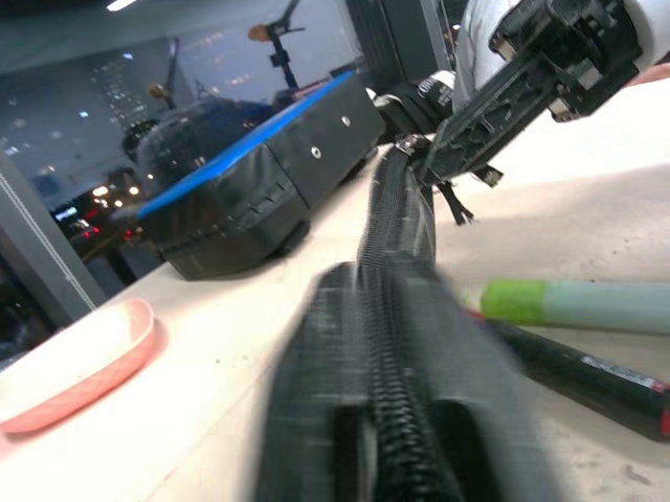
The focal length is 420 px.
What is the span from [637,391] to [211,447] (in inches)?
8.05

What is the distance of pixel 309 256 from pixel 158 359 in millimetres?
173

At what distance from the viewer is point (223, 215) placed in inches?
16.28

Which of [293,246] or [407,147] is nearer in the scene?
[407,147]

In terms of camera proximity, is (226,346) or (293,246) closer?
(226,346)

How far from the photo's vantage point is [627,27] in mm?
153

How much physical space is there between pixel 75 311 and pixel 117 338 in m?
0.472

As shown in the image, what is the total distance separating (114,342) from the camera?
41.0 centimetres

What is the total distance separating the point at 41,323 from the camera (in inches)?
31.67

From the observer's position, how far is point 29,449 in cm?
30.7

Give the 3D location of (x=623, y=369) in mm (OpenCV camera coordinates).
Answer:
(112, 43, 161)

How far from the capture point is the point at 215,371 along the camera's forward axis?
1.004 feet

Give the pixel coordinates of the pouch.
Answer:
[392, 314]

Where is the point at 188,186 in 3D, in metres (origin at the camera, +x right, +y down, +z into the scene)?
(-0.146, -0.072, 0.414)

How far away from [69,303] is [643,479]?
878mm

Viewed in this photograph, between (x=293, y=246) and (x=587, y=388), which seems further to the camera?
(x=293, y=246)

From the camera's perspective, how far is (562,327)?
211 mm

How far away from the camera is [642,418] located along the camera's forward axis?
14.8cm
